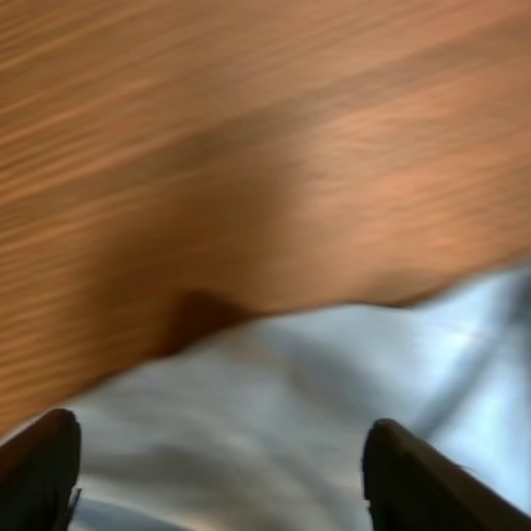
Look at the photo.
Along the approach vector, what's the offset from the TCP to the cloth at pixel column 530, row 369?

61mm

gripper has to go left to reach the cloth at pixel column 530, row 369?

no

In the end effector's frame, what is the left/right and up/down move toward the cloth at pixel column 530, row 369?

right by 105mm / down by 31mm

